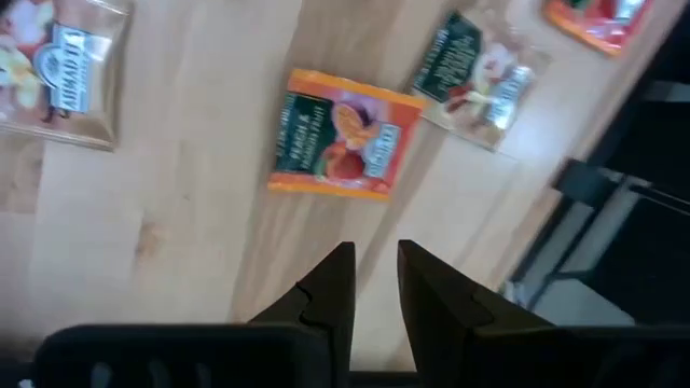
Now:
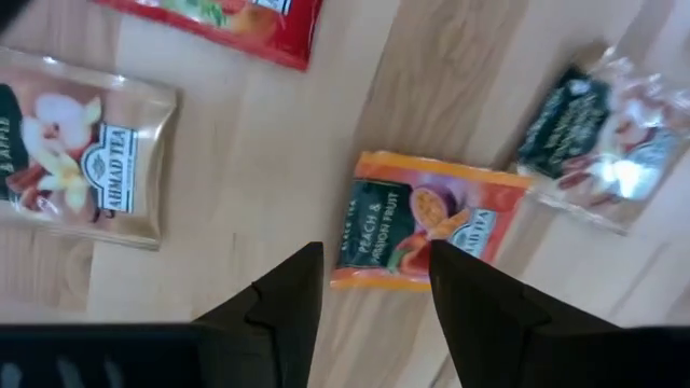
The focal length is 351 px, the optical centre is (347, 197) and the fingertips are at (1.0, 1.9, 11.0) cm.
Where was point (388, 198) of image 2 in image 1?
[314, 111]
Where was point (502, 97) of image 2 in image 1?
[403, 33]
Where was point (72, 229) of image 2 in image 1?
[22, 127]
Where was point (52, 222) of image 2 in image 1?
[2, 119]
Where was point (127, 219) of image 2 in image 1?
[81, 119]
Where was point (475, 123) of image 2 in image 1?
[383, 53]
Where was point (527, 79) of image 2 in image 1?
[422, 20]
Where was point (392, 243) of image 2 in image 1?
[319, 150]
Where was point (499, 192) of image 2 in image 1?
[402, 111]
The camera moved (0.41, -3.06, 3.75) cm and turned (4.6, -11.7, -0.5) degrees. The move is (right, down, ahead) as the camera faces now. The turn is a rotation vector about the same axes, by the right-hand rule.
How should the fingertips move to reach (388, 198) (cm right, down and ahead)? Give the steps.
In image 1: (314, 111)
Lens distortion: small
Without the rotation = (314, 111) rotated by (-4.6, 11.7, 0.5) degrees = (387, 140)
Parallax in y = 140 - 198 = -58 px
Pixels from centre = 140 - 197 = -57 px
Depth = (focal length * move down - pixels from centre * move ahead) / parallax = (351 * (-3.06) - (-57) * 3.75) / (-58) = (-1074.06 - (-213.75)) / (-58) = -860.31 / (-58) = 14.8 cm
Right of the camera = (x - centre x) * depth / focal length = (388 - 347) * 14.8 / 351 = 1.7 cm
Down from the camera = (y - centre y) * depth / focal length = (198 - 197) * 14.8 / 351 = 0.0 cm
Offset = (right, down, depth) - fingertips = (1.7, 0.0, 14.8) - (1.0, 1.9, 11.0) = (0.7, -1.9, 3.8) cm
Is that point where the fingertips would close? no
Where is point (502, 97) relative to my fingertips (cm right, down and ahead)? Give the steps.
In image 1: (403, 33)
Lens distortion: small
Without the rotation = (403, 33) rotated by (-4.6, 11.7, 0.5) degrees = (478, 59)
Parallax in y = 59 - 97 = -38 px
Pixels from centre = 59 - 197 = -138 px
Depth = (focal length * move down - pixels from centre * move ahead) / parallax = (351 * (-3.06) - (-138) * 3.75) / (-38) = (-1074.06 - (-517.5)) / (-38) = -556.56 / (-38) = 14.6 cm
Right of the camera = (x - centre x) * depth / focal length = (502 - 347) * 14.6 / 351 = 6.4 cm
Down from the camera = (y - centre y) * depth / focal length = (97 - 197) * 14.6 / 351 = -4.2 cm
Offset = (right, down, depth) - fingertips = (6.4, -4.2, 14.6) - (1.0, 1.9, 11.0) = (5.4, -6.1, 3.6) cm
Is that point where the fingertips would close? no
